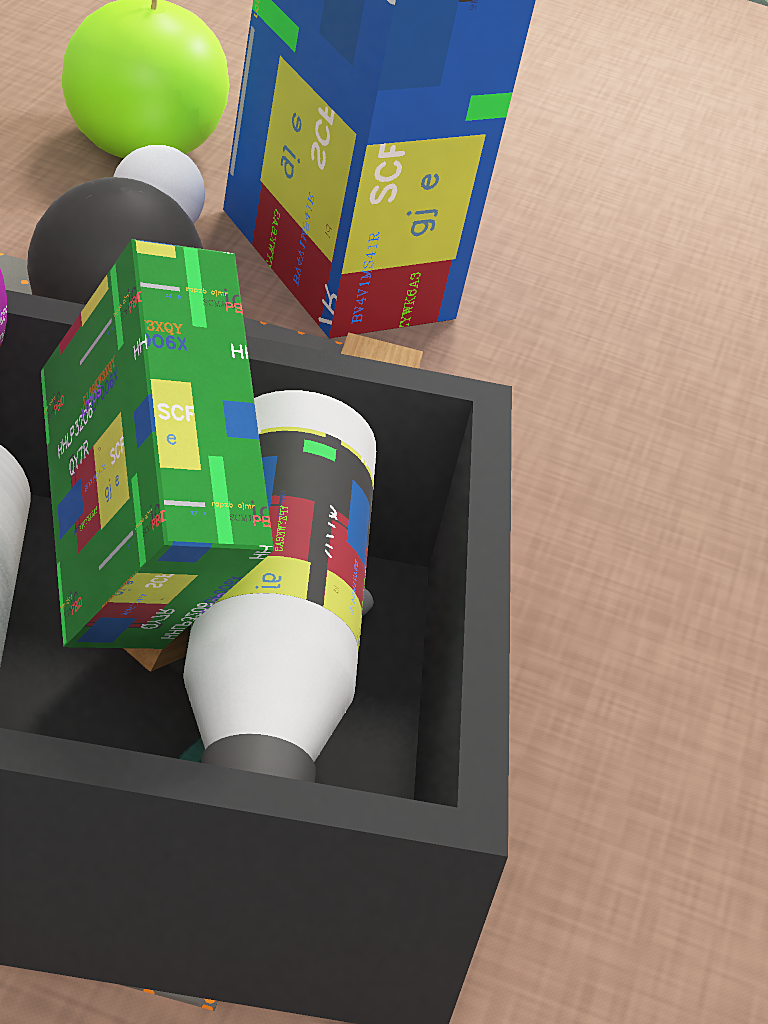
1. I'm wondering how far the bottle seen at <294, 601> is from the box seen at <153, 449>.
Around 6.1cm.
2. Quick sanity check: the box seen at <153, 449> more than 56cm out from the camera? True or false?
False.
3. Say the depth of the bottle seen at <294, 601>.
Around 46.3cm.
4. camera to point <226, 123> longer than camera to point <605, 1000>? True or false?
True.
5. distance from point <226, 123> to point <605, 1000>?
Around 50.3cm.
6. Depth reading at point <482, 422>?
Around 55.4cm.
